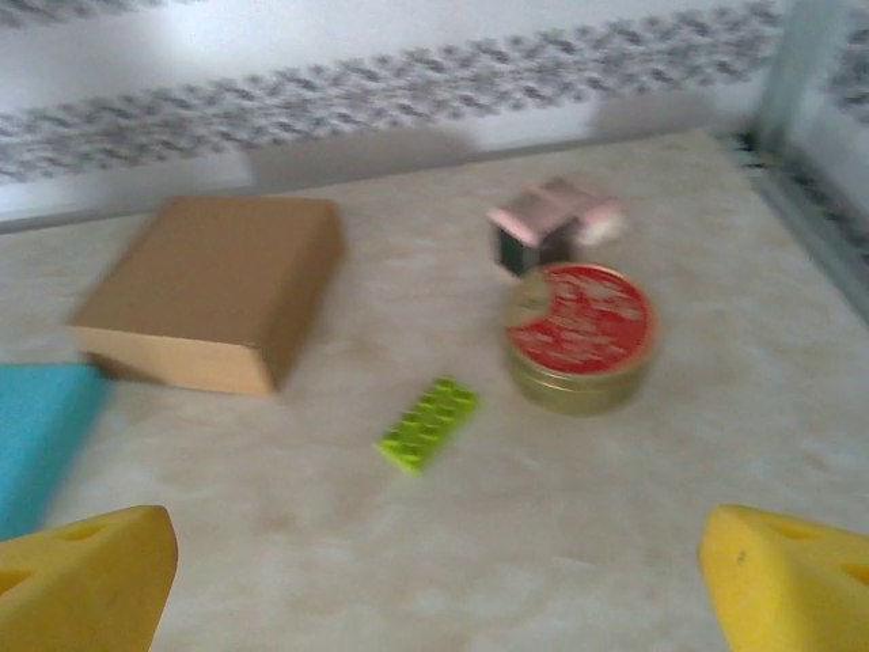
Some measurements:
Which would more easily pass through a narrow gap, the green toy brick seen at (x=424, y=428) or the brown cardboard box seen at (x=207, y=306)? the green toy brick
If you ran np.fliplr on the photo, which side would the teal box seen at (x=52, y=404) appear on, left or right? right
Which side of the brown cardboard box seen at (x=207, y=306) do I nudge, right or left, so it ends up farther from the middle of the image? right
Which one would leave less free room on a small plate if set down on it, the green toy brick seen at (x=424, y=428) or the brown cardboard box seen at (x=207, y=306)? the brown cardboard box
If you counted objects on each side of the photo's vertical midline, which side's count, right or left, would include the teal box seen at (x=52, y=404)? left
